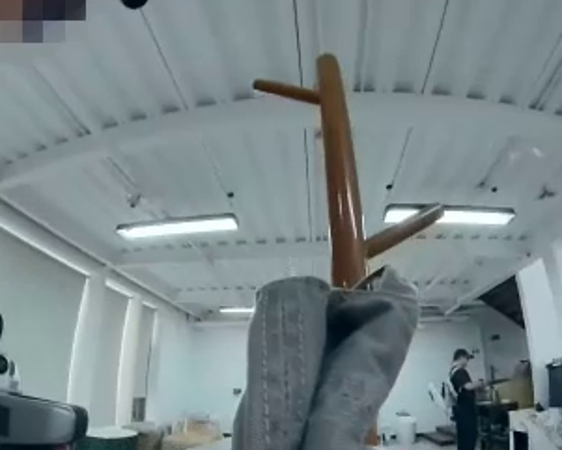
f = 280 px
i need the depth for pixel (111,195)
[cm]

roughly 254.0 cm

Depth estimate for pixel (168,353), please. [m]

roughly 4.453 m

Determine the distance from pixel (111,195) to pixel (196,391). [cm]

roughly 372.8 cm

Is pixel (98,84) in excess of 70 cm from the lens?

yes

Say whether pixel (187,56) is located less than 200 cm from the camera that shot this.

yes

